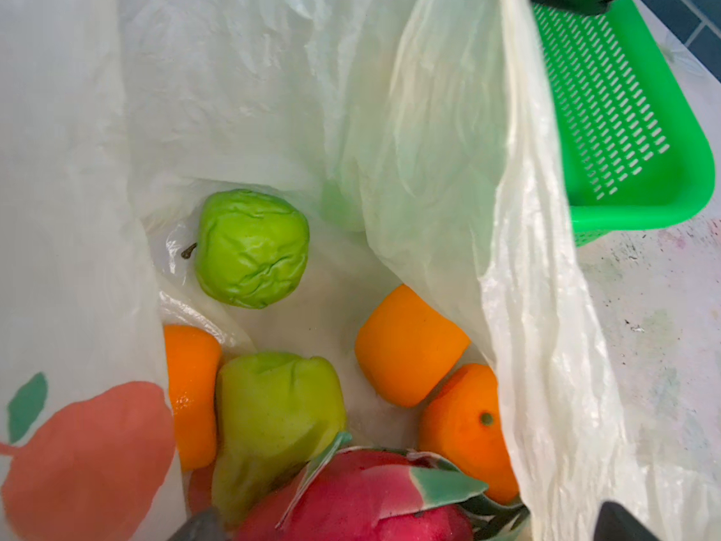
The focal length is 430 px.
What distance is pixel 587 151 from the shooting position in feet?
1.205

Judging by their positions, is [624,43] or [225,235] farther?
[624,43]

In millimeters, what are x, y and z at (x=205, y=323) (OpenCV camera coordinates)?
(-98, 32, 288)

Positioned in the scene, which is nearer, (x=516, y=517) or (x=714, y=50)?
(x=516, y=517)

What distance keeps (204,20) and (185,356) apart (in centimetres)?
14.2

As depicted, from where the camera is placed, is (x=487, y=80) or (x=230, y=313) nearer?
(x=487, y=80)

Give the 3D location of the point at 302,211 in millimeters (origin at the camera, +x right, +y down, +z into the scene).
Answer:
(-38, -37, 298)

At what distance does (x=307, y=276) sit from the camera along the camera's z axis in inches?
12.26

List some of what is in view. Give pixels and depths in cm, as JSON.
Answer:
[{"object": "pink-red dragon fruit", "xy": [352, 535], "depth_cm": 17.6}, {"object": "bag wall", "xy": [538, 322], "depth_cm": 11.4}]

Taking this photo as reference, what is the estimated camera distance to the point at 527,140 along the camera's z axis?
106 mm

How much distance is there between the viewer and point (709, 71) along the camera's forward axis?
48.3 cm

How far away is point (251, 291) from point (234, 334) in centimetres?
3.9

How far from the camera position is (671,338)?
324mm

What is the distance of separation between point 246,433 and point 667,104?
35.2 cm

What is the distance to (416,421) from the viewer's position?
271 mm

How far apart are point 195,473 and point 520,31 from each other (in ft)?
0.809

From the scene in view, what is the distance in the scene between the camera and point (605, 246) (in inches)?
13.97

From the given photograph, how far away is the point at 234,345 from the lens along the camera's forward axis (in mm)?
285
